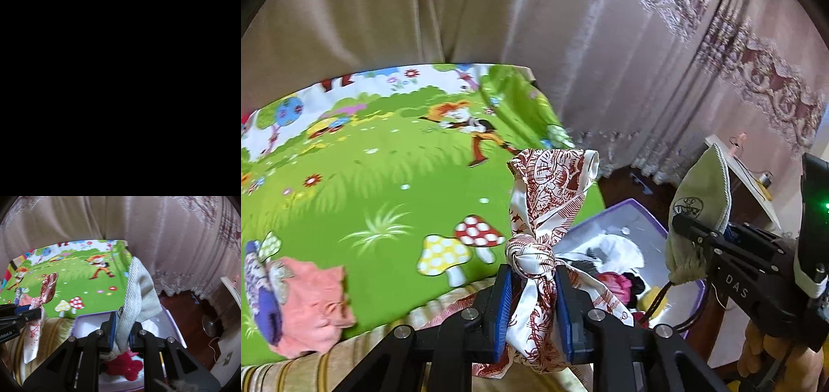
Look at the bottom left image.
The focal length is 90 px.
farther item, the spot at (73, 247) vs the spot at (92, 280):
The spot at (73, 247).
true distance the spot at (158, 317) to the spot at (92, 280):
31.7 centimetres.
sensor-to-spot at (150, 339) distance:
6.4 centimetres.
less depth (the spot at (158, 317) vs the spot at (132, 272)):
The spot at (132, 272).
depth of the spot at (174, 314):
103.1 centimetres.
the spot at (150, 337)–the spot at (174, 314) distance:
120.0 centimetres.
